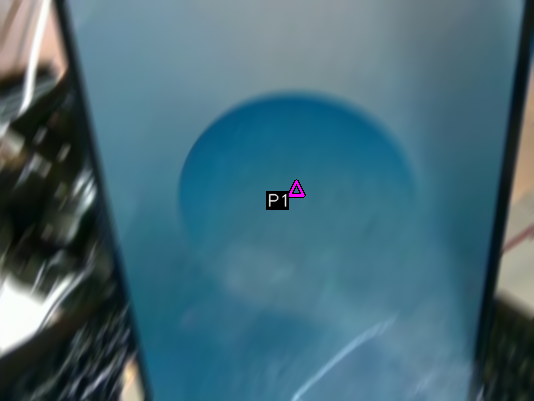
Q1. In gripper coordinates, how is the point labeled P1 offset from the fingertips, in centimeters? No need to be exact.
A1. 0 centimeters left, then 3 centimeters up, then 0 centimeters back

